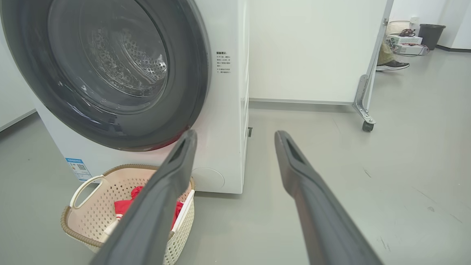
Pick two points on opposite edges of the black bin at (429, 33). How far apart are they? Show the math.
Physical span: about 24.1 cm
Edge pixels: (419, 29), (439, 38)
Apparent span = sqrt((439 - 419)^2 + (38 - 29)^2) = 22 px
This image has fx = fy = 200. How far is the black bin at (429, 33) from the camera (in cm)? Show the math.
Depth = focal length * physical span / apparent span = 200 * 24.1 / 22 = 219.1 cm
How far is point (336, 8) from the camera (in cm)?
79.1
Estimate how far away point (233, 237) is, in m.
0.516
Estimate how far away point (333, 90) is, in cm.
99.4
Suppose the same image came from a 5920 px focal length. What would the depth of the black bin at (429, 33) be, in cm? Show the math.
Depth = focal length * physical span / apparent span = 5920 * 24.1 / 22 = 6485.1 cm
